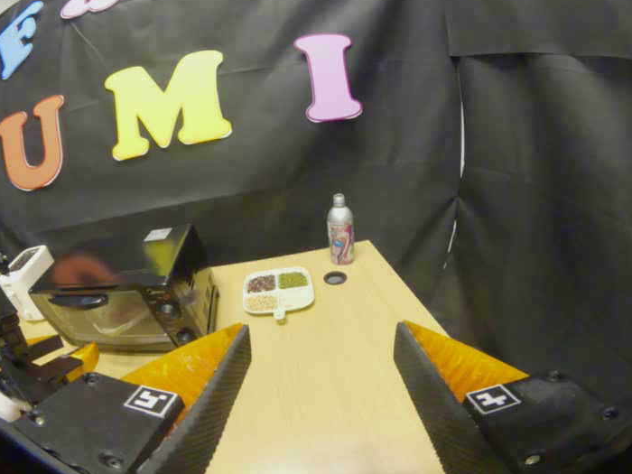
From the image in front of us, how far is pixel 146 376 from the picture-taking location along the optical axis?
3.43 inches

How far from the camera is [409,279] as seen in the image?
109.2 cm

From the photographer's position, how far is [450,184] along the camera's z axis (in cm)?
93.3

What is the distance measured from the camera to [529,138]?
56.6 cm

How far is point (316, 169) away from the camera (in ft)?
2.632

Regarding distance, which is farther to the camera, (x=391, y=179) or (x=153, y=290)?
(x=391, y=179)

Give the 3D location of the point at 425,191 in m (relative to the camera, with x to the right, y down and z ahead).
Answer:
(0.376, -0.170, 0.922)

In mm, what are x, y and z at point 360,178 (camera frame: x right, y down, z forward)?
(136, -200, 848)

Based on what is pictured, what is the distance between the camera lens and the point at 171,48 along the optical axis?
54.2 cm

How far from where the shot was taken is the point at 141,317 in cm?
41.0

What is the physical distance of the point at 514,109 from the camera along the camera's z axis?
574 mm

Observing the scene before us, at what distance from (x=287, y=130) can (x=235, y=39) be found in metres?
0.345

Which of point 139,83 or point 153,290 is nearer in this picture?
point 153,290

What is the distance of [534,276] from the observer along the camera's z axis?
0.657 metres

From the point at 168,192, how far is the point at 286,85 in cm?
47.2

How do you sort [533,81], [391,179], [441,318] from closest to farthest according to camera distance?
[533,81] → [391,179] → [441,318]

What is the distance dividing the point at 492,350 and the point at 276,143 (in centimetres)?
111.8

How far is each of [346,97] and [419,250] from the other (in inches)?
26.38

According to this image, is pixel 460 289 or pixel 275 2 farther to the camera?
pixel 460 289

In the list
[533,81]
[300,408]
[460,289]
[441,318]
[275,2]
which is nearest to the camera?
[300,408]

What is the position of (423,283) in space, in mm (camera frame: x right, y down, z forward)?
(449, 228, 1130)

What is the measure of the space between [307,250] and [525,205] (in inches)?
27.12

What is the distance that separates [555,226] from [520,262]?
0.191m
